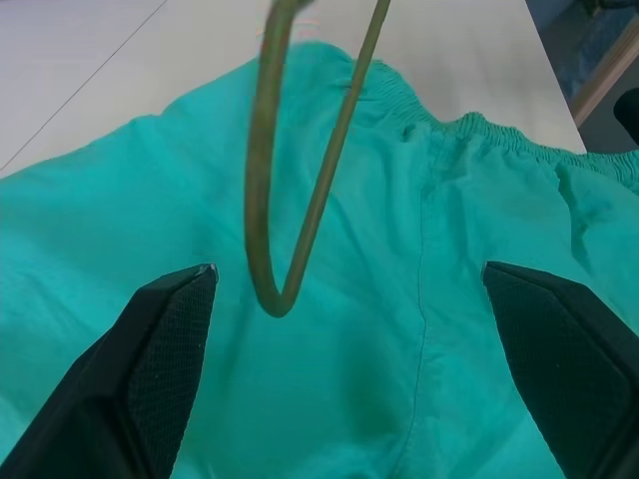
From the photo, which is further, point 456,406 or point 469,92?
point 469,92

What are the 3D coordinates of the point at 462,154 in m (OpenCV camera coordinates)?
(0.089, -0.055, 0.244)

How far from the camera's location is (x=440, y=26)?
0.419 m

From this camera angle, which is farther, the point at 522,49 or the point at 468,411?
the point at 522,49

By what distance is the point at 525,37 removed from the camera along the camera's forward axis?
1.425 feet

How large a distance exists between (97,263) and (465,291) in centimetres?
17.2

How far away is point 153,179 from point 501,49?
384mm

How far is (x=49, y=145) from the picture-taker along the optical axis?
230 mm

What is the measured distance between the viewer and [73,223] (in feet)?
0.597

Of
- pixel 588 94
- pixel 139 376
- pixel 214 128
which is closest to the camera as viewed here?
pixel 139 376

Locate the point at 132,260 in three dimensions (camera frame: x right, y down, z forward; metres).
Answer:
(-0.085, 0.009, 0.179)

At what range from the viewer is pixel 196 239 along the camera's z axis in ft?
0.629

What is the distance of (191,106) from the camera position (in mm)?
232

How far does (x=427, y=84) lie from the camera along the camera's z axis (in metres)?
0.339

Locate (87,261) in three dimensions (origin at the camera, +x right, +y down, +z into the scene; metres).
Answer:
(-0.103, 0.009, 0.173)

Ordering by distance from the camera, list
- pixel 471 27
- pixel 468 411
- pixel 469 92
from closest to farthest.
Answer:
pixel 468 411 → pixel 469 92 → pixel 471 27

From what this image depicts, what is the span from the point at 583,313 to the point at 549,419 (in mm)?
24

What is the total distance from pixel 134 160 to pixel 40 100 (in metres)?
0.108

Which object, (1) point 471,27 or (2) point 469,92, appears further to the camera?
(1) point 471,27

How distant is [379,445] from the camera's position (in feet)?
0.470

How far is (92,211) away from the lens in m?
0.189

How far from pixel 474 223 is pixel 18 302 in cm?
21.4

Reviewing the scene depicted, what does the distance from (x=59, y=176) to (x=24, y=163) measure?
44 mm
